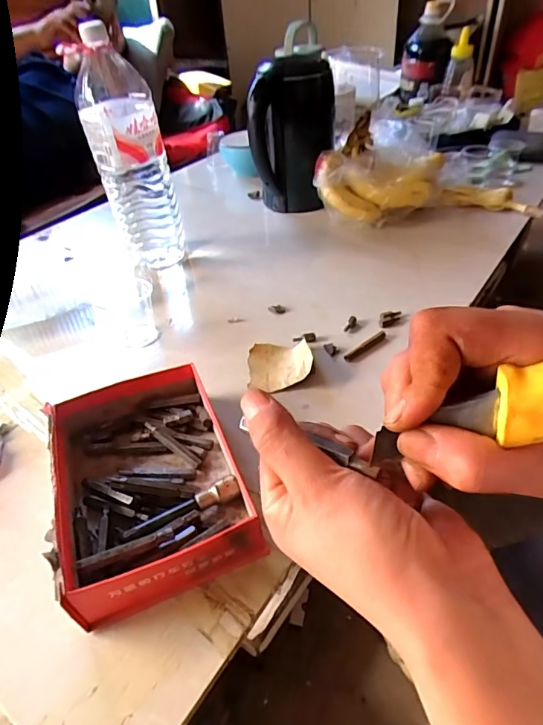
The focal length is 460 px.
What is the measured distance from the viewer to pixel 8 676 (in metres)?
0.326

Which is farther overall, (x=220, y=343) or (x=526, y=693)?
(x=220, y=343)

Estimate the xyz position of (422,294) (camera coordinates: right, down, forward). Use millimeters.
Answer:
(212, -95, 647)

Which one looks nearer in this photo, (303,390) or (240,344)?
(303,390)

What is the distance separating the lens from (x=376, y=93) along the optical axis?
125.8 centimetres

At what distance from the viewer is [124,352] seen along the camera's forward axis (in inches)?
23.90

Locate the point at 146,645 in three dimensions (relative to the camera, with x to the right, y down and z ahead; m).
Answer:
(-0.091, 0.207, 0.337)

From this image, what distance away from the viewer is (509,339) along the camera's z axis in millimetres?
166

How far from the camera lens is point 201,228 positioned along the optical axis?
0.893 m

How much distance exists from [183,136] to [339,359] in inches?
51.96

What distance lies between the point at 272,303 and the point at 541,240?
4.128 ft

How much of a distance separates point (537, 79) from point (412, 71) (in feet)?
3.548

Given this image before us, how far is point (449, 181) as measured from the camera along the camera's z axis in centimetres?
90.8

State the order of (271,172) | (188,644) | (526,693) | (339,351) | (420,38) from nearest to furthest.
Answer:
(526,693)
(188,644)
(339,351)
(271,172)
(420,38)

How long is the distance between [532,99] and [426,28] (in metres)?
1.070

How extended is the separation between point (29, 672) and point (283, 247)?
2.177 feet

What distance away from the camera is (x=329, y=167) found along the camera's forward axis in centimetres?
78.0

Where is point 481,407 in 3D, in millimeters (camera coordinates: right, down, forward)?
(79, 17, 173)

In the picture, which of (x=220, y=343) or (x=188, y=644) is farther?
(x=220, y=343)

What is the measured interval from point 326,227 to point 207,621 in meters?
0.685

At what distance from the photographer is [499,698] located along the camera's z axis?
15.6 cm

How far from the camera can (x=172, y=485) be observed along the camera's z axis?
16.06 inches

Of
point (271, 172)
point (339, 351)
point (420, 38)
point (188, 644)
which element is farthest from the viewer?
point (420, 38)
